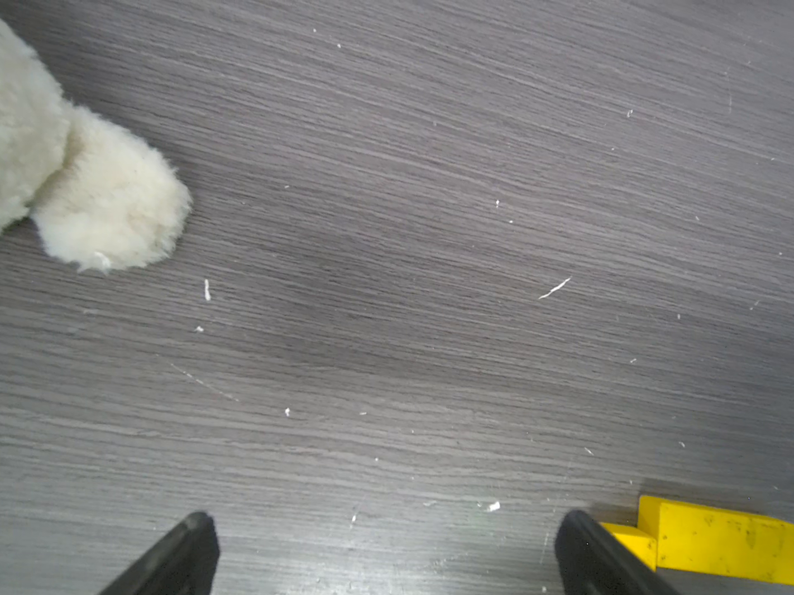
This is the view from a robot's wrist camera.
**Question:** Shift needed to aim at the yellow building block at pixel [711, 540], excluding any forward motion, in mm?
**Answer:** 175 to the right, then 95 down

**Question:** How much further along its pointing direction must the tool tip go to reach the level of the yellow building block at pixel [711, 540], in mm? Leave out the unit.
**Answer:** 64

